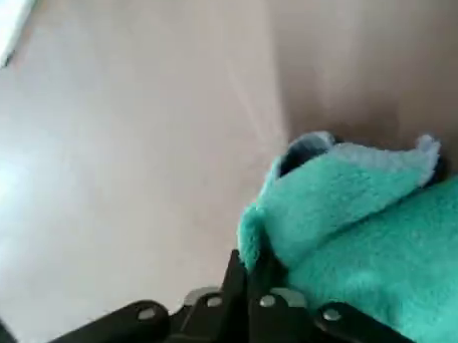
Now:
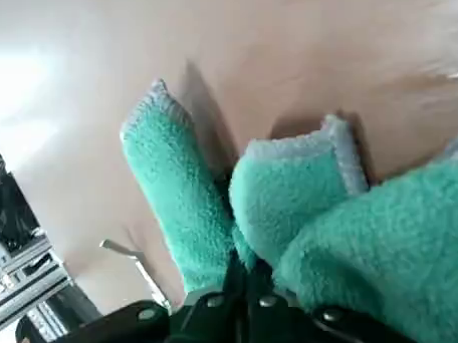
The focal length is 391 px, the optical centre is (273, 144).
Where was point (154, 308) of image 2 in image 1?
on the gripper
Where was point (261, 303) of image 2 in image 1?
on the gripper
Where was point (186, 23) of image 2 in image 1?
[156, 214]
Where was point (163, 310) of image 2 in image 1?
on the gripper
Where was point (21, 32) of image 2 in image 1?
[27, 210]
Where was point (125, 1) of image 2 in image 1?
[114, 201]
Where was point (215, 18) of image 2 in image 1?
[172, 213]
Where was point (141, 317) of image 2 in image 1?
on the gripper
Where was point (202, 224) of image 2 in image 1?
hidden
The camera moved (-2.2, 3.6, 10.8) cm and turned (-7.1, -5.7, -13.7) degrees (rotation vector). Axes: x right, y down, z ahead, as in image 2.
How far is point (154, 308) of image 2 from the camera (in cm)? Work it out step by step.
In image 1: it moves with the camera, so can't triangulate
Estimated depth ~ 10.6 cm
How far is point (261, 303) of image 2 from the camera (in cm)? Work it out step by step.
In image 1: it moves with the camera, so can't triangulate
Estimated depth ~ 10.8 cm
